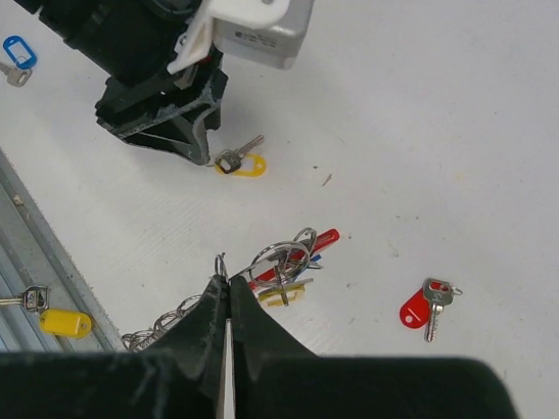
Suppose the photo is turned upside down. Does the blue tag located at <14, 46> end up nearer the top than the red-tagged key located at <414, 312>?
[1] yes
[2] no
2
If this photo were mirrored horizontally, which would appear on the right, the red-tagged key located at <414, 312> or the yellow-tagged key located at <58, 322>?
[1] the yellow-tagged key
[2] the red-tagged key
1
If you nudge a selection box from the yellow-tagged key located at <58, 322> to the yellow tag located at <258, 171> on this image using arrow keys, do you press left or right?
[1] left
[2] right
2
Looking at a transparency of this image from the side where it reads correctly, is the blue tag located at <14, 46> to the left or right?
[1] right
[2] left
2
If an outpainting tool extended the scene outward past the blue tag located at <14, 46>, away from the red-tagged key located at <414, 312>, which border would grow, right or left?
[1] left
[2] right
1
